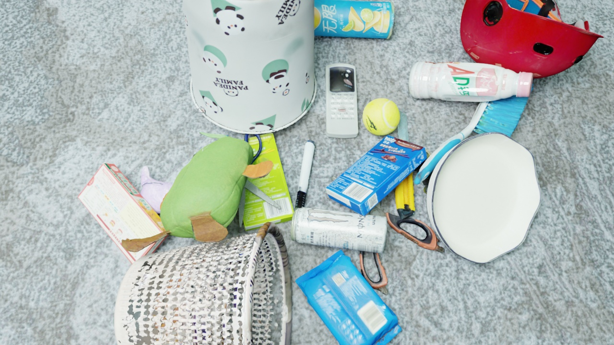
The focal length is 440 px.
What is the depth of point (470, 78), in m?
0.732
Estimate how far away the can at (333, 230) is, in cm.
69.5
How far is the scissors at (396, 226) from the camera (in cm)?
73.3
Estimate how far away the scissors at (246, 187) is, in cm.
72.6
